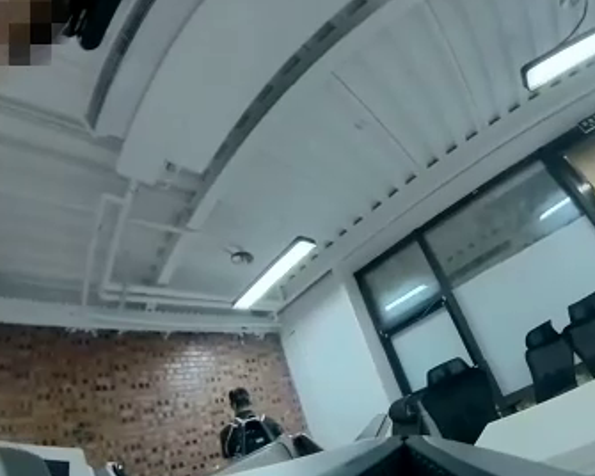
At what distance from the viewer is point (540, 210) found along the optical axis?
176.3 centimetres

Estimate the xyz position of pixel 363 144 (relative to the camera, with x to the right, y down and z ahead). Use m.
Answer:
(0.470, -0.739, 2.084)

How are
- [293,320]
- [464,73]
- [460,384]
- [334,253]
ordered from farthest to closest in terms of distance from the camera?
[293,320] > [334,253] > [464,73] > [460,384]

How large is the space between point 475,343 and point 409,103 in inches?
81.00

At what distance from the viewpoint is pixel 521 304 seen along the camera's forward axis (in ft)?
5.42

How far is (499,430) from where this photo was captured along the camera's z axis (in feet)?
1.97

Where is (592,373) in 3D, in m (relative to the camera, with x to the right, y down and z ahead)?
(1.544, 0.670, 0.717)

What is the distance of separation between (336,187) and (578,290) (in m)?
2.26

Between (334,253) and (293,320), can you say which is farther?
(293,320)

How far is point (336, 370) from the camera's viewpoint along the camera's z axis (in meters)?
2.60

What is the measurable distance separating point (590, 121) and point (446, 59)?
4.661 feet

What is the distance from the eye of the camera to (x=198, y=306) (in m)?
2.86

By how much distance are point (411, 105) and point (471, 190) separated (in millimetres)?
1119

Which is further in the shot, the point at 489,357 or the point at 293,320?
the point at 293,320

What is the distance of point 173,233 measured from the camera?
2346 millimetres

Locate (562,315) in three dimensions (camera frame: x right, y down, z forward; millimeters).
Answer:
(2049, 516, 1356)

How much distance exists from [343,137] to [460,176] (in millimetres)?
1129

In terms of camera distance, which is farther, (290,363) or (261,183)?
(290,363)

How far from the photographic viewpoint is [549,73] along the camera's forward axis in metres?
1.13

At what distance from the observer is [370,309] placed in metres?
2.82

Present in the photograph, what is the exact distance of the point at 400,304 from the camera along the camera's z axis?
257.1 cm

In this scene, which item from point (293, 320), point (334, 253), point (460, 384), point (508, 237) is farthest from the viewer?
point (293, 320)

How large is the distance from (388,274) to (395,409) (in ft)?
5.48
